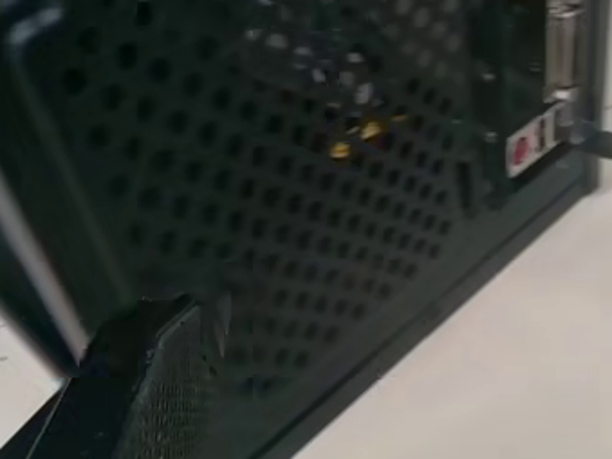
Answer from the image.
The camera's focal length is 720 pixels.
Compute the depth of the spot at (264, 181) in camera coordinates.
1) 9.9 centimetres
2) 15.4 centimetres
2)
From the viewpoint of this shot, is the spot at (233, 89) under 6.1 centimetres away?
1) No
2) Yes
1)
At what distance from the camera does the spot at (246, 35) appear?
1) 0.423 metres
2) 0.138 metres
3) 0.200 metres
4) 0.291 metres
2)
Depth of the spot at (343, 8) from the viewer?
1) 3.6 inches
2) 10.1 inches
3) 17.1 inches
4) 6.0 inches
4)
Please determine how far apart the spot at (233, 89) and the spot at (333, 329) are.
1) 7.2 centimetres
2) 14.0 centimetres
1)
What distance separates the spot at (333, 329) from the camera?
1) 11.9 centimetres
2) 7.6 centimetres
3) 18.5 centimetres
3)
